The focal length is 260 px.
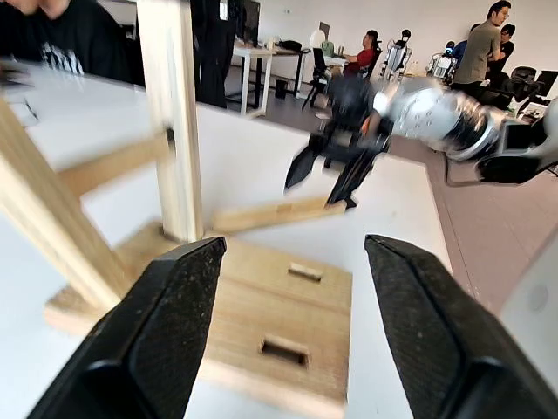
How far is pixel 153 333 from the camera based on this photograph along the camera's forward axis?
5.5 cm

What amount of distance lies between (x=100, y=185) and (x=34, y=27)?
3.689 feet

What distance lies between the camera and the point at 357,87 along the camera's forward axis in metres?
0.258

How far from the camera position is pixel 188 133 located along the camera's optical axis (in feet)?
0.741

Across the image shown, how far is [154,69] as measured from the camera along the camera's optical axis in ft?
0.667

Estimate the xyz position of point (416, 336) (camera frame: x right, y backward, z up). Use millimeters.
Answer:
(31, -63, -26)

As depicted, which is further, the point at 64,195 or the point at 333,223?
the point at 333,223

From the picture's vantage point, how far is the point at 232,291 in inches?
9.51

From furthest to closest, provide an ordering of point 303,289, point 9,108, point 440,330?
point 303,289
point 9,108
point 440,330

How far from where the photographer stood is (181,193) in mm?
251

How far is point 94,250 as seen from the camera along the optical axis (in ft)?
0.525

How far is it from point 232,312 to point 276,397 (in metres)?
0.071

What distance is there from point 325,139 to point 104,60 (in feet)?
3.166

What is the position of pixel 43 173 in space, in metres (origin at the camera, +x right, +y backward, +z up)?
(-0.115, -0.125, 0.025)

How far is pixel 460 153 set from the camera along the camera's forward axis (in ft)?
1.081

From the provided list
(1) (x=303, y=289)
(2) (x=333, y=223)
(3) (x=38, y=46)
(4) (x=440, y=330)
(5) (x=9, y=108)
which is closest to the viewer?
(4) (x=440, y=330)

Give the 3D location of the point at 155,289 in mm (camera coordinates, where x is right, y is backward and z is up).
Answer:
(-31, -62, -15)

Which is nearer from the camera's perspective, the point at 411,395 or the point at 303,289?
the point at 411,395

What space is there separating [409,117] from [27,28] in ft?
3.978

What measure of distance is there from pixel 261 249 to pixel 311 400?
0.500 ft

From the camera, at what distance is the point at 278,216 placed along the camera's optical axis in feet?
1.151

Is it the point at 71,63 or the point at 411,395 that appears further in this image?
the point at 71,63

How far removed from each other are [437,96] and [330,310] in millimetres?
263
